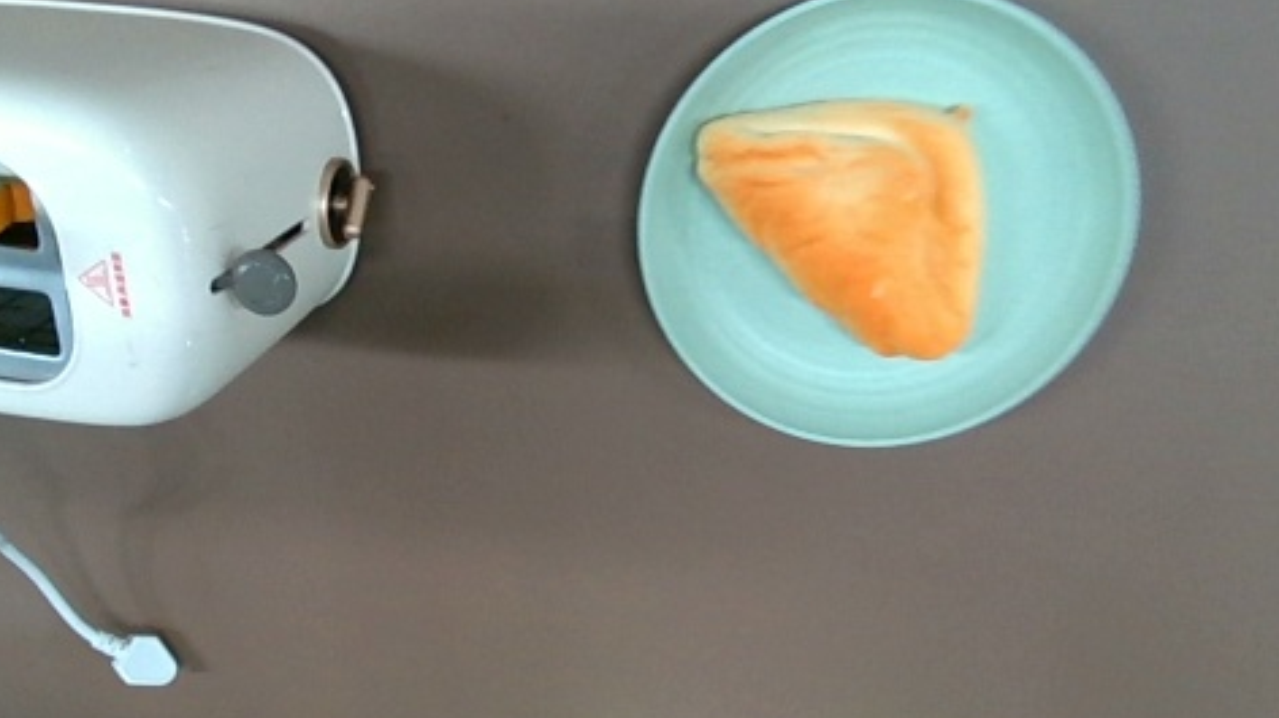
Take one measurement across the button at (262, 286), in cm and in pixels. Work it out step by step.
Real span: about 2.5 cm
Endpoints: (235, 260), (285, 309)
Span in pixels = sqrt((285 - 235)^2 + (309 - 260)^2) = 70 px
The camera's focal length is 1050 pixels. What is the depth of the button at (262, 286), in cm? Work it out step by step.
Depth = focal length * real span / span in pixels = 1050 * 2.5 / 70 = 37.5 cm
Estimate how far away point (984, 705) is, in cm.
57.2
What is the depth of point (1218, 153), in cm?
41.6
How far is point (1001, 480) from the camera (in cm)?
50.6
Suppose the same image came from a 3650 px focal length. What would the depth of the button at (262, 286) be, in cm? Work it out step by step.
Depth = focal length * real span / span in pixels = 3650 * 2.5 / 70 = 130.4 cm
